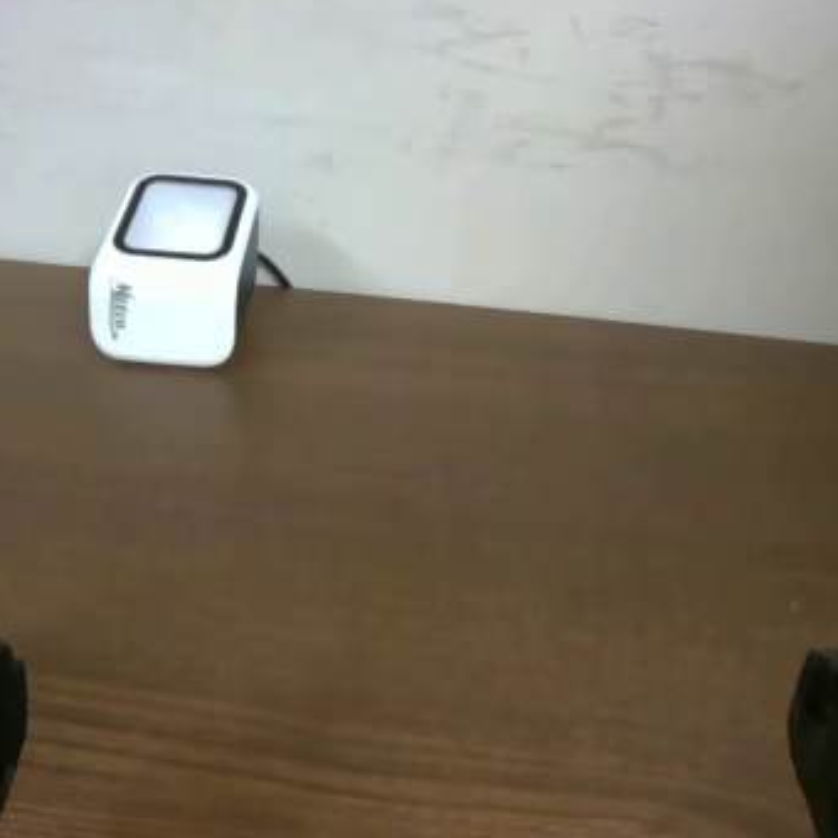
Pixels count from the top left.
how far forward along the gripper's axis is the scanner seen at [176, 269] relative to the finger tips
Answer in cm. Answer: 39.6 centimeters
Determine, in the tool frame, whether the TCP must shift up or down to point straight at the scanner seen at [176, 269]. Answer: down
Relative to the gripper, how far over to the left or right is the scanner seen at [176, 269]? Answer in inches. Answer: left by 5.5 inches
